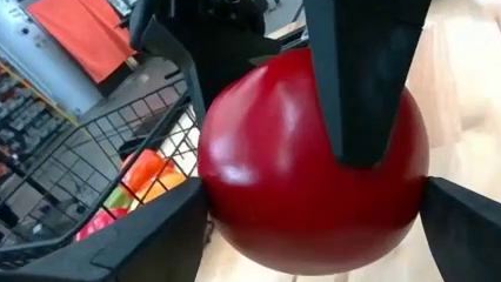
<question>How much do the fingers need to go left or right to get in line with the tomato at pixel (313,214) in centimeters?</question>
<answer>0.2 centimeters to the left</answer>
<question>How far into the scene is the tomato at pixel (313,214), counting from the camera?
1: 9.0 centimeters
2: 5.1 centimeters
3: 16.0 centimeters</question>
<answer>1</answer>
